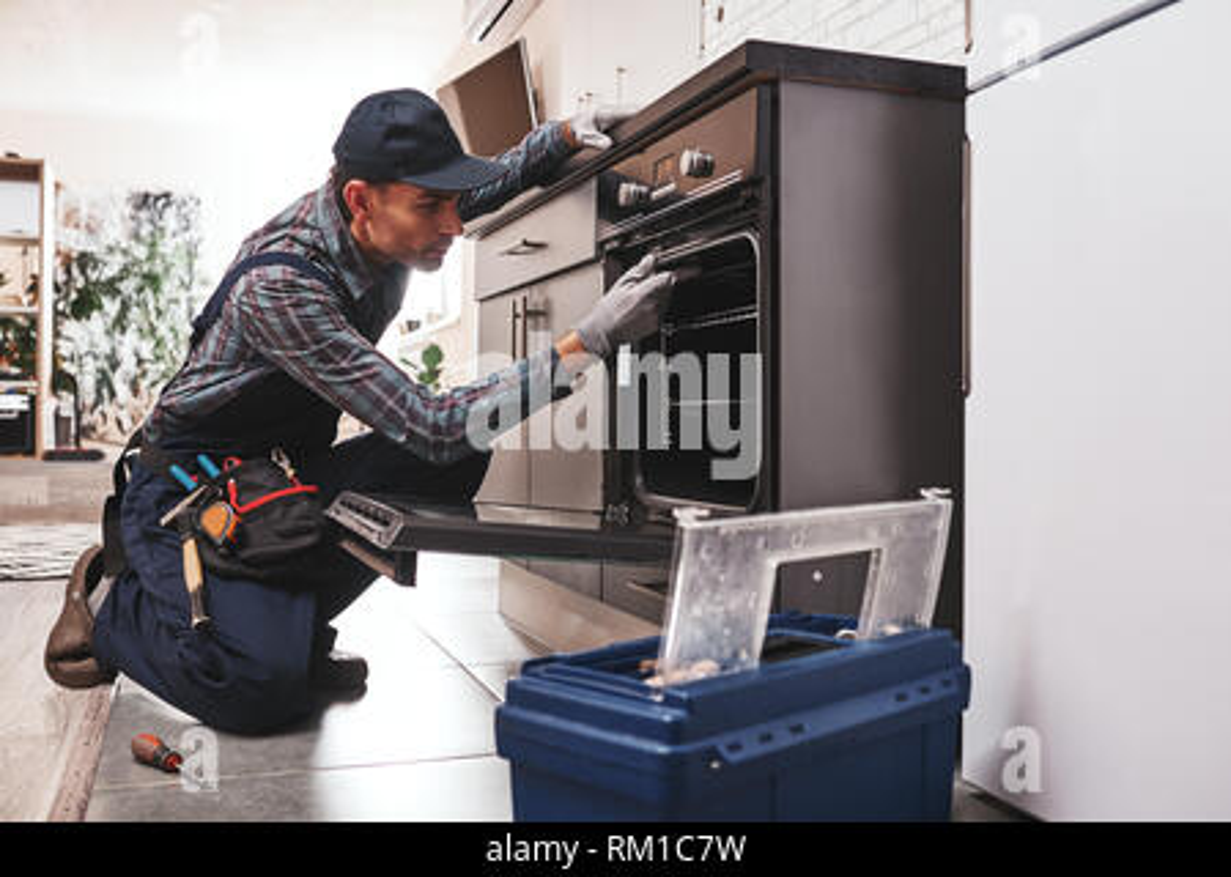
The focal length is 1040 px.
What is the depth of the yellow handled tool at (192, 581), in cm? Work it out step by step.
Edge pixels: (188, 521), (199, 626)
Actual size across the line of sight ≈ 16.7 cm
Size in pixels = √((199 − 188)² + (626 − 521)²) = 106 px
Distance = focal length × actual size / size in pixels = 1040 × 16.7 / 106 = 163.8 cm
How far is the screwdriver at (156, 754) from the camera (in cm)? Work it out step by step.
Edge pixels: (130, 744), (182, 762)
Actual size across the line of sight ≈ 7.5 cm
Size in pixels = √((182 − 130)² + (762 − 744)²) = 55 px
Distance = focal length × actual size / size in pixels = 1040 × 7.5 / 55 = 141.8 cm
